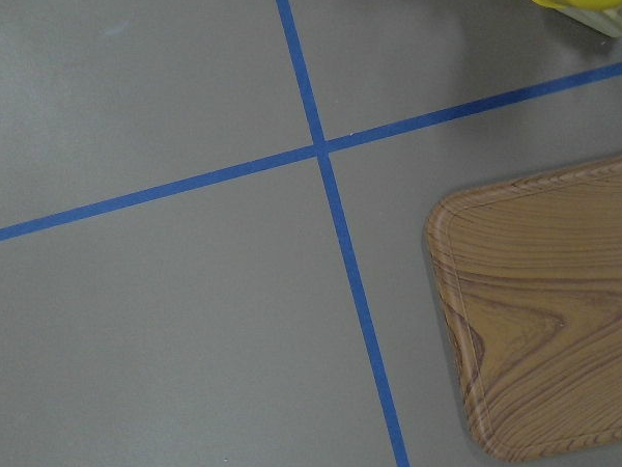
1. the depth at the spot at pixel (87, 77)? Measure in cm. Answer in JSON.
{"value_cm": 41}
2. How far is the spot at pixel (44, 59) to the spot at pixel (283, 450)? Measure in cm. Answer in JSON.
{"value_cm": 39}
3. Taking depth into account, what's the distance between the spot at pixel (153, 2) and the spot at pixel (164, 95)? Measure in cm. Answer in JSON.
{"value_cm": 8}
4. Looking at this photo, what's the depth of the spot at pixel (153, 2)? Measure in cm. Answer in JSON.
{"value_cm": 41}
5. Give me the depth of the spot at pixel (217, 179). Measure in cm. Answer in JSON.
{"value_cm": 40}
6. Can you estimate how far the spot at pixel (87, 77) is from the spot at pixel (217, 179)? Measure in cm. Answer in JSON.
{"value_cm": 14}
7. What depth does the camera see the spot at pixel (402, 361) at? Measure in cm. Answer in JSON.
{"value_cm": 39}
